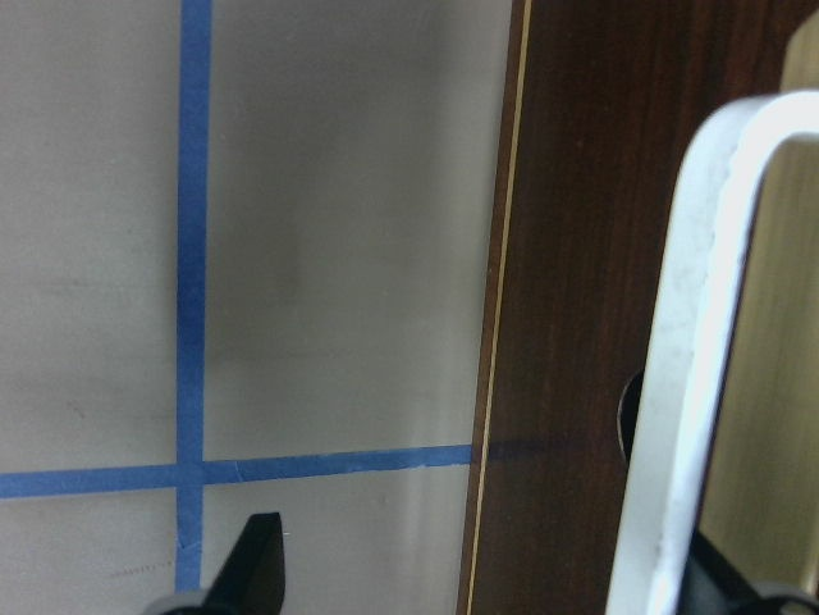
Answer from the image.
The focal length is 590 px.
What's the along-axis gap between the gripper tips and the drawer located at column 575, row 320? [inches] A rough figure will do.
=> 2
In which lateral direction, left or right, does the drawer located at column 575, row 320 sit relative to the gripper?
=> right
In the end effector frame, what up/down move lines me up with the drawer located at column 575, row 320? [inches] A rough figure will do. Positive means down.
=> -2
